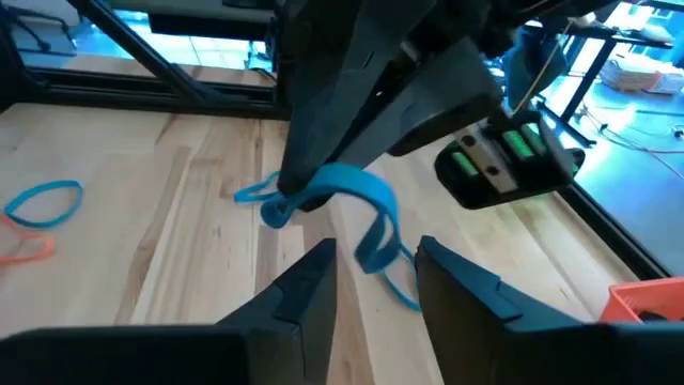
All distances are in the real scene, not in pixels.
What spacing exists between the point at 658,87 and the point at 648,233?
2.44 meters

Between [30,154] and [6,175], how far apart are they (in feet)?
0.12

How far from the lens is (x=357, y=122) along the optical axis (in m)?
0.11

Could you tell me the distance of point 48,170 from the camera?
0.36m

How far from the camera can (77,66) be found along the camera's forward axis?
53.3 centimetres

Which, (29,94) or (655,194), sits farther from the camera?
(655,194)

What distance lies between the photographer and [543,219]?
1.418 feet

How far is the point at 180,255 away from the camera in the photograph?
1.000 feet

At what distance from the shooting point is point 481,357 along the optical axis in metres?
0.06

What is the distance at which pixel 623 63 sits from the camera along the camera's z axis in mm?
3394

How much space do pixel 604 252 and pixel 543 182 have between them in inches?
13.14

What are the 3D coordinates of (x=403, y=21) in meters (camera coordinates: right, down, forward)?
(0.017, -0.053, 0.108)

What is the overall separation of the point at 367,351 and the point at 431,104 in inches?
8.37

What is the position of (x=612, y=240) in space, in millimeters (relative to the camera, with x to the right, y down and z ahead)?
(314, 57, 408)

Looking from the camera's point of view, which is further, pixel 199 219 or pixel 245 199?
pixel 245 199

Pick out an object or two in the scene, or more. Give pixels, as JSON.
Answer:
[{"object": "blue rubber band", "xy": [376, 188]}]

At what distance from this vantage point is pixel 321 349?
73mm
